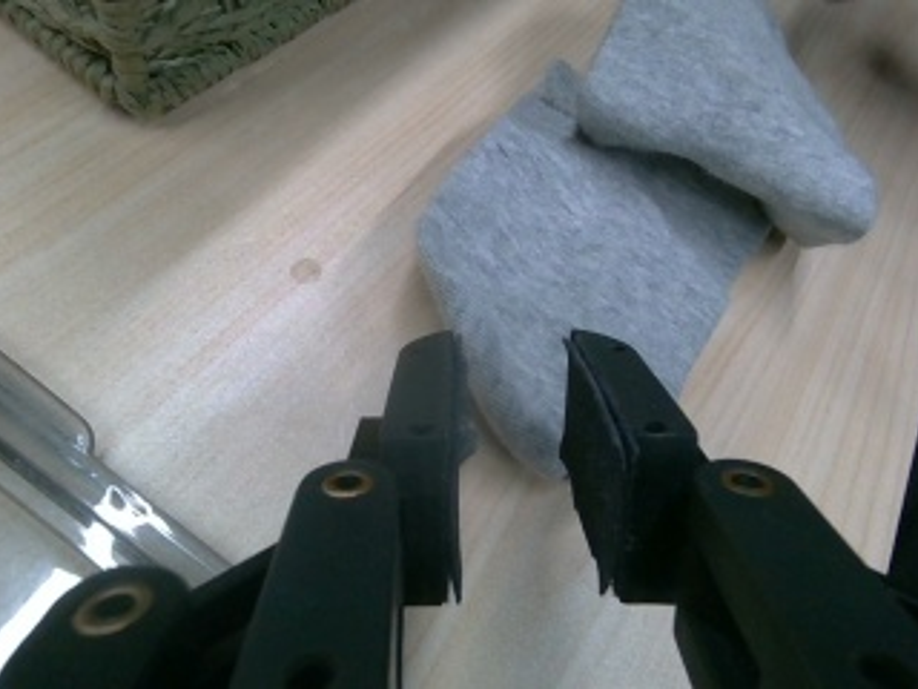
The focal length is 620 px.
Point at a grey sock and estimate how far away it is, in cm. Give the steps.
Location: (695, 93)
Opposite edges: (609, 36), (856, 158)
Size in pixels = sqrt((856 - 609)^2 + (158 - 36)^2) = 275 px
Physical size ≈ 7.7 cm
Distance = focal length * physical size / size in pixels = 620 * 7.7 / 275 = 17.4 cm
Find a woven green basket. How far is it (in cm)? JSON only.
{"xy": [150, 50], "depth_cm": 12.3}
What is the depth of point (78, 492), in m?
0.102
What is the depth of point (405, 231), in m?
0.146
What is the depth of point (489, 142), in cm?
15.8
